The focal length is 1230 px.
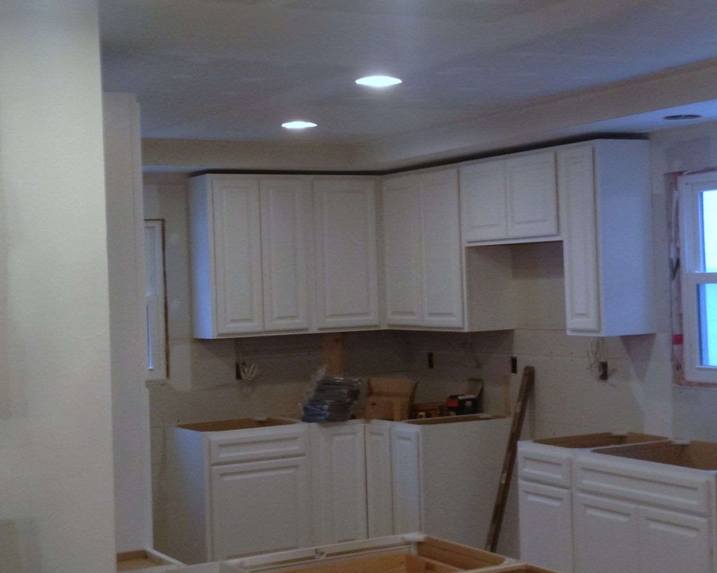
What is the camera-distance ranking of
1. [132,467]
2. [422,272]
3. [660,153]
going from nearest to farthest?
[132,467]
[660,153]
[422,272]

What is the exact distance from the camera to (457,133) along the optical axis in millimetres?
6092

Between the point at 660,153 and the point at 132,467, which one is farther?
the point at 660,153

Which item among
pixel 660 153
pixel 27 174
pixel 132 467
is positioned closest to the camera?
pixel 27 174

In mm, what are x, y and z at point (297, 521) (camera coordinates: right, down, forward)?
(-325, 1254, 6617)

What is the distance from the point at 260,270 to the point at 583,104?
2215 mm

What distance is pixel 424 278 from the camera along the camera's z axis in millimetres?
6714

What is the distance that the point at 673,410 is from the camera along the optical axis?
5.62 m

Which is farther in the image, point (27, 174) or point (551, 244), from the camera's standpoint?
point (551, 244)

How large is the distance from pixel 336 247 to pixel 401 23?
3.27m

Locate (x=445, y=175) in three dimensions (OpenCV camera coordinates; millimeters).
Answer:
(459, -588, 6515)

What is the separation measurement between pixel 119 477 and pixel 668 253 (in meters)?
2.78

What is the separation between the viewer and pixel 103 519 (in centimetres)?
326

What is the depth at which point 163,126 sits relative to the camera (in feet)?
19.3

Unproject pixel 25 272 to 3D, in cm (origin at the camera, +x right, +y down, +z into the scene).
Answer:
(-85, -4, 320)

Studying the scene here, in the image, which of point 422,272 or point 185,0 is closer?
point 185,0

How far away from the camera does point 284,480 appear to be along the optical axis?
6604 millimetres

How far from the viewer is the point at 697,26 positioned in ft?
12.6

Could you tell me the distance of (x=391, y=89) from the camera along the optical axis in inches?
197

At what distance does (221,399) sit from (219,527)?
0.92 metres

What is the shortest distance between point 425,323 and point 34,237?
12.2ft

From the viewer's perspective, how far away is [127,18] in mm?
3537

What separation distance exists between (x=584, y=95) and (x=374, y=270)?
2.12 metres
